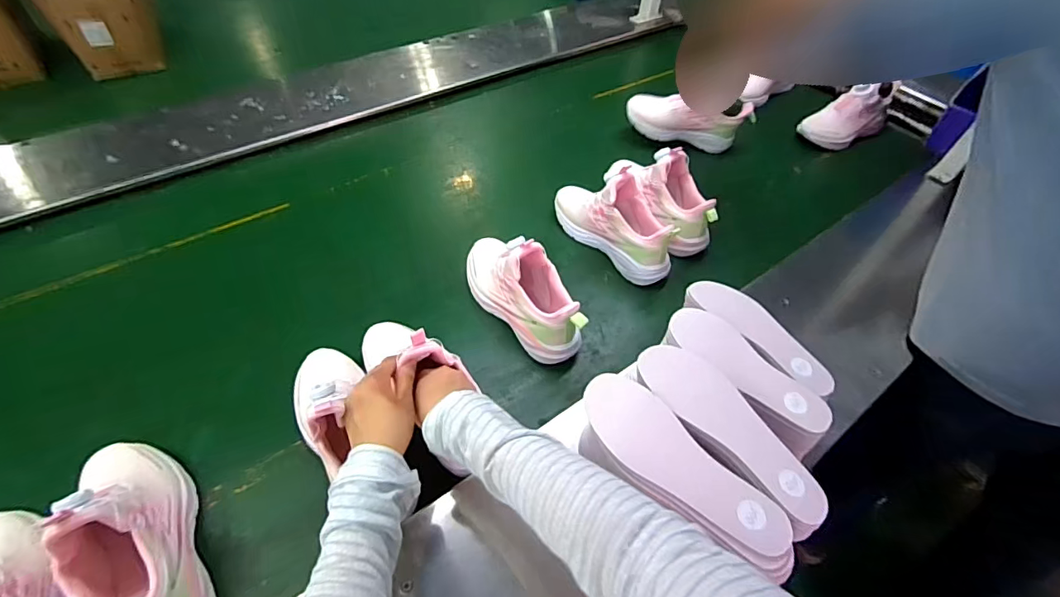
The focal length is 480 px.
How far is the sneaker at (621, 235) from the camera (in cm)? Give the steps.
Edge pixels: (574, 186), (651, 285)
True size across the view ≈ 21.0 cm
Size in pixels = √((651 − 574)² + (285 − 186)²) = 125 px
Distance from the camera = focal length × true size ÷ size in pixels = 480 × 21.0 ÷ 125 = 80.6 cm
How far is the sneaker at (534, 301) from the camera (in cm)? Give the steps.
Edge pixels: (485, 237), (564, 362)
True size across the view ≈ 21.7 cm
Size in pixels = √((564 − 485)² + (362 − 237)²) = 148 px
Distance from the camera = focal length × true size ÷ size in pixels = 480 × 21.7 ÷ 148 = 70.4 cm
